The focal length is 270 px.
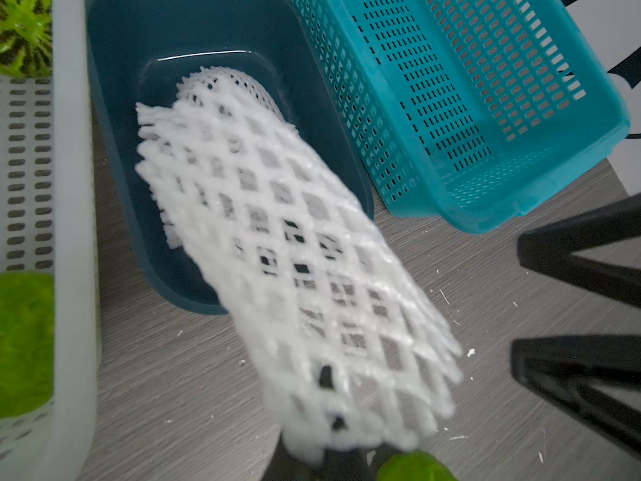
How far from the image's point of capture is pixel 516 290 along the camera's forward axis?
31.7cm

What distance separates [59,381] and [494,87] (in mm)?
457

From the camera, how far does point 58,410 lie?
101 mm

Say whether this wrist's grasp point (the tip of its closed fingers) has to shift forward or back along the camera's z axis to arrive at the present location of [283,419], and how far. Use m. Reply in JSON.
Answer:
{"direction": "back", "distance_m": 0.026}

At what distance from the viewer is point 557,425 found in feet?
0.965

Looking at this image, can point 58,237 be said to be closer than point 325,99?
Yes

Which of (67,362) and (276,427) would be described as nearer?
(67,362)

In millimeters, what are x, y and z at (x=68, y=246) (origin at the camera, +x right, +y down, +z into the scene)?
(-110, 2, 112)

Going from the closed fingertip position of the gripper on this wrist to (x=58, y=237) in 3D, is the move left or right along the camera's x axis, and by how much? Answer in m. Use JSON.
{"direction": "left", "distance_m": 0.110}

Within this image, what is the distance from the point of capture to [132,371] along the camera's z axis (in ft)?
0.633

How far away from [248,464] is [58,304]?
17.2 cm

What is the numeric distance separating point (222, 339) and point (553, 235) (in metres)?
0.215

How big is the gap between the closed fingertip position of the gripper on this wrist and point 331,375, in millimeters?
30

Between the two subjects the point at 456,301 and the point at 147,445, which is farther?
the point at 456,301

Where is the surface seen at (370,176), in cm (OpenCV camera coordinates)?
(5.0, -6.1, 27.1)

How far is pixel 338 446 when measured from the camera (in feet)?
0.208

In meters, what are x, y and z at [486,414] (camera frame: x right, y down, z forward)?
(0.160, 0.157, 0.272)

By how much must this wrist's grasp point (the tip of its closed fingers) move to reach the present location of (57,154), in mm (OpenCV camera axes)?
(-119, -85, 22)

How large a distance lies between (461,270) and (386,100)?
0.661 feet

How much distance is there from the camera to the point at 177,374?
20.1 centimetres

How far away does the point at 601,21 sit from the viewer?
0.424 m

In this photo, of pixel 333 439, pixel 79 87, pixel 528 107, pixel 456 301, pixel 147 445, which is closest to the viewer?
pixel 333 439

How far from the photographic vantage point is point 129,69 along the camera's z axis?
0.722ft

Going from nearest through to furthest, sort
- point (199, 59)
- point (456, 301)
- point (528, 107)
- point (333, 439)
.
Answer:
point (333, 439)
point (199, 59)
point (456, 301)
point (528, 107)

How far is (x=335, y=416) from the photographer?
7.2cm

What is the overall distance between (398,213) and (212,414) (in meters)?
0.227

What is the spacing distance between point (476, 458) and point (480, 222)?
8.56 inches
